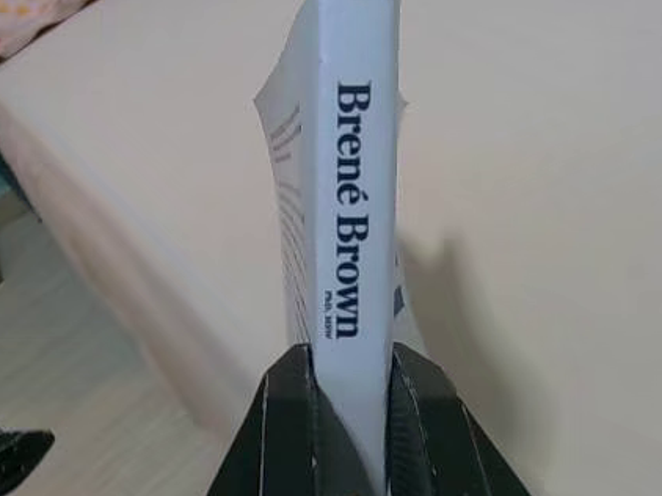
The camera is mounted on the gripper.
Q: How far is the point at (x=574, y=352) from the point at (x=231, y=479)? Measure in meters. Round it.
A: 0.21 meters
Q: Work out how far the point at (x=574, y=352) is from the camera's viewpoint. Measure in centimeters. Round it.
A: 25 centimeters
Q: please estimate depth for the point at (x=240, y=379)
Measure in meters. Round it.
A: 0.30 meters
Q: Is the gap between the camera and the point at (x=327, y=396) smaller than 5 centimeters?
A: no
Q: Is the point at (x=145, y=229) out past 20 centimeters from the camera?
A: yes
